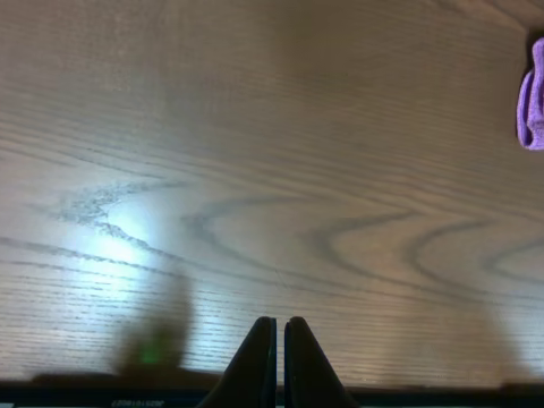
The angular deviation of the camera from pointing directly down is 17°.
